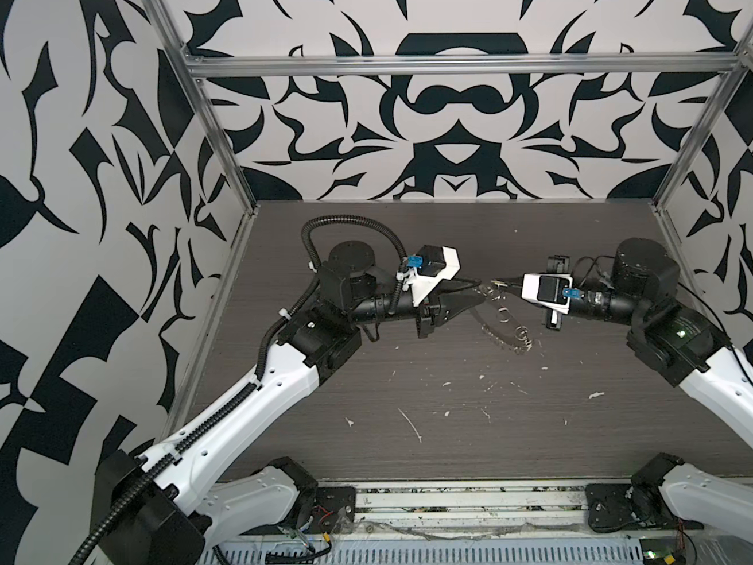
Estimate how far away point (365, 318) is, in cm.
58.6
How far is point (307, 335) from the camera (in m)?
0.535
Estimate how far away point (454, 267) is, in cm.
54.3
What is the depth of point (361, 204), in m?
1.225
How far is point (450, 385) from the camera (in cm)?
90.4
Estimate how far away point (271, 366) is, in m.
0.497
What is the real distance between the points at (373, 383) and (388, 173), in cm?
56.8
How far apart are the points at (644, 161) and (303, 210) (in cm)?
95.8
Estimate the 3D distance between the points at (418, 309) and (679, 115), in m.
0.875
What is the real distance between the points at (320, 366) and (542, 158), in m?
0.856
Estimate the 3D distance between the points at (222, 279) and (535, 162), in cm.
88.2
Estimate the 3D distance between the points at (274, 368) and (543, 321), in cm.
35.7
